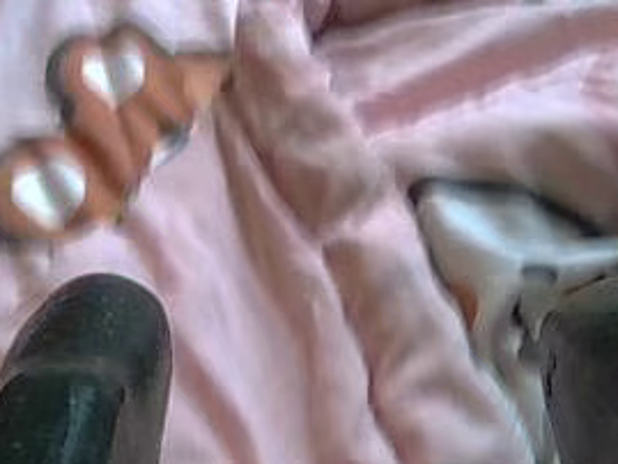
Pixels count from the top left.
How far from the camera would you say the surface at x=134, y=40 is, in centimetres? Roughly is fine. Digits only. 54
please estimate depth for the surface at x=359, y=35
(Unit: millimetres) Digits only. 497
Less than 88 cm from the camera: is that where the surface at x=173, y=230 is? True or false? true
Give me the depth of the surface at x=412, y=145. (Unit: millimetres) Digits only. 409
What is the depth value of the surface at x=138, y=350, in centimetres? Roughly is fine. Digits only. 9
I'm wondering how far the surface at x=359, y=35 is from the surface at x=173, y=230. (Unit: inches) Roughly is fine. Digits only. 7
